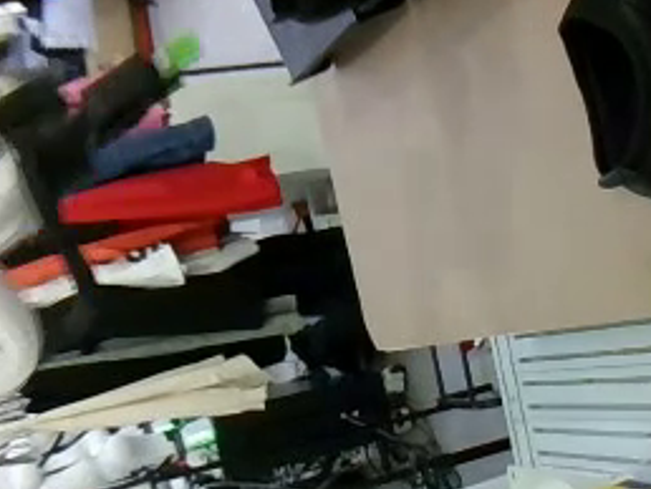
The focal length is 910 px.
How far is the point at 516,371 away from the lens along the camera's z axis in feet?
3.712

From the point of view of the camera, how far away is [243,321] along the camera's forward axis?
219.7cm

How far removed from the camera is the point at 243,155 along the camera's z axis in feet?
7.774

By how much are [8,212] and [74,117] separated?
0.090m

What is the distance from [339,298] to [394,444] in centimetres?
108.8

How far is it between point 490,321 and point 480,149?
0.171 m

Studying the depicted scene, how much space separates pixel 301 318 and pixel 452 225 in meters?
1.343

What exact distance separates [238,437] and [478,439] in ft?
2.765

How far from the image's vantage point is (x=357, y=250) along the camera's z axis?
1.181m

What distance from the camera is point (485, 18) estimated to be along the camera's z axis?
808 mm

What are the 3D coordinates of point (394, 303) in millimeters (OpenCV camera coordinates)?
(82, 71, 1096)

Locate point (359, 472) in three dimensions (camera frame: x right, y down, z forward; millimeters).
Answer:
(123, 884, 3488)

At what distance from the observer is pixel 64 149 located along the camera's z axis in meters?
0.690

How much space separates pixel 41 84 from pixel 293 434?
262.8 centimetres

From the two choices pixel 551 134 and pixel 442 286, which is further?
pixel 442 286

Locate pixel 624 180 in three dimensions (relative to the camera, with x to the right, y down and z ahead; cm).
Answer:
(17.8, -4.0, 52.9)

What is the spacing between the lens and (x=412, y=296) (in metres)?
1.051

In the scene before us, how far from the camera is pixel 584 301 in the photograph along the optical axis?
743 millimetres

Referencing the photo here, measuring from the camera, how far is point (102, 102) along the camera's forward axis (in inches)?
27.84
